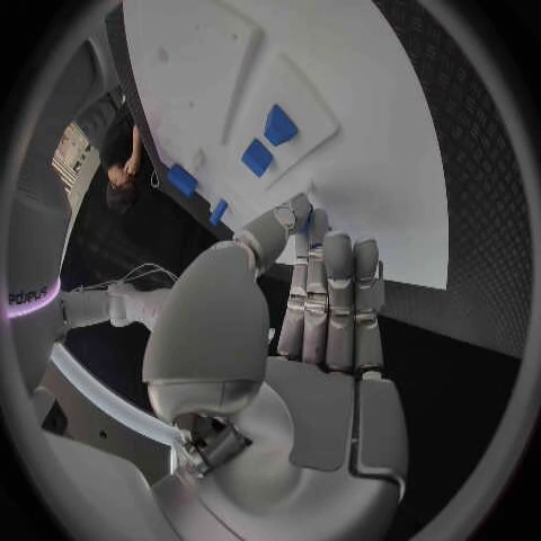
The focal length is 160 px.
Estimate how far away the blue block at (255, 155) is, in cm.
11.4
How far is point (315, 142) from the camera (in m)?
0.087
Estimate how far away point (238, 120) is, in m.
0.109
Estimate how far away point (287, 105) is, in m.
0.074
